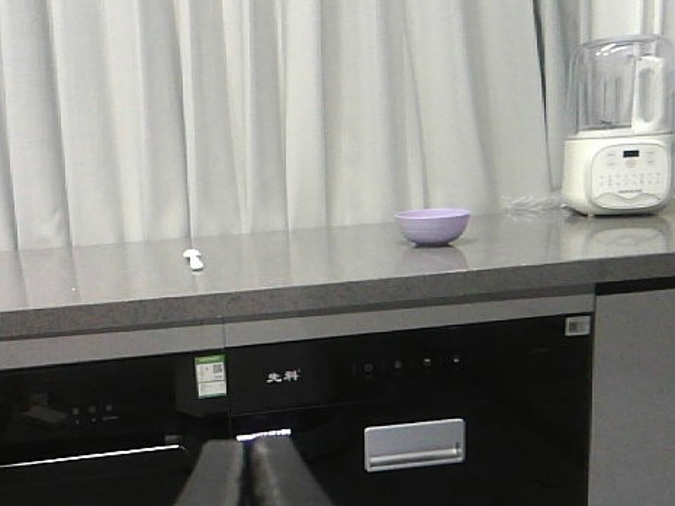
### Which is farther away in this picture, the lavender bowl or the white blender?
Depth comparison of the lavender bowl and the white blender: the farther is the white blender.

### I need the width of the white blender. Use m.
Measured across, the white blender comes to 0.24 metres.

